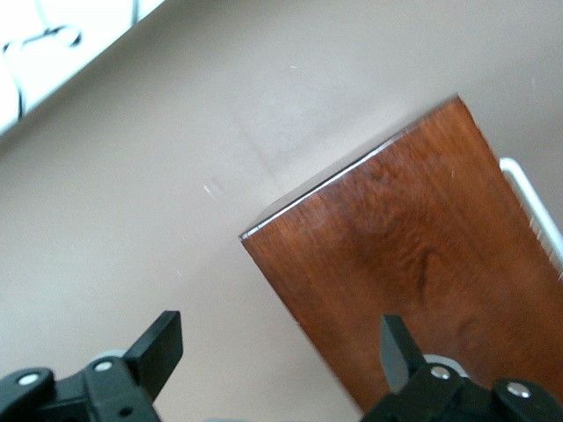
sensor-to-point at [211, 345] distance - 61.8 cm
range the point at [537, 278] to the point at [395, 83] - 32.5 cm
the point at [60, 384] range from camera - 10.9 cm
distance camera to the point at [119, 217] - 59.4 cm
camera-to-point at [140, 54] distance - 54.2 cm
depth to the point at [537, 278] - 33.7 cm
